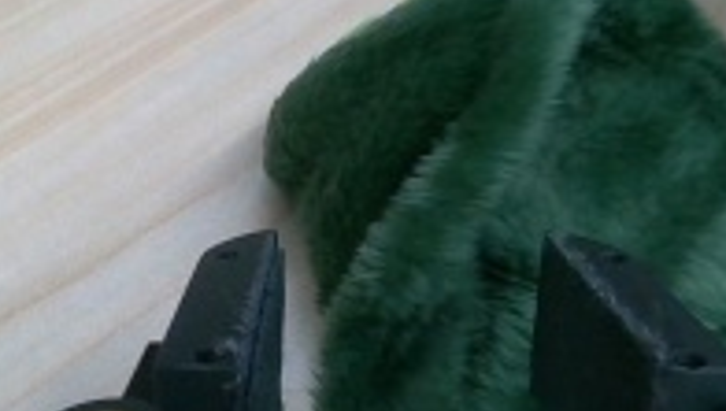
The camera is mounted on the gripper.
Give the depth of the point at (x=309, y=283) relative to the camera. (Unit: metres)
The point at (x=309, y=283) sits about 0.15 meters away.

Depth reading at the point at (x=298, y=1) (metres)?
0.20 meters, roughly.

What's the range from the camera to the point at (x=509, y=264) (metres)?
It's about 0.13 meters away.

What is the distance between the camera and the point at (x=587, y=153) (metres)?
I'd say 0.15 meters.

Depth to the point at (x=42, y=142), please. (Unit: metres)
0.17 meters or so.

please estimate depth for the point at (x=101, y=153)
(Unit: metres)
0.17 meters, roughly.

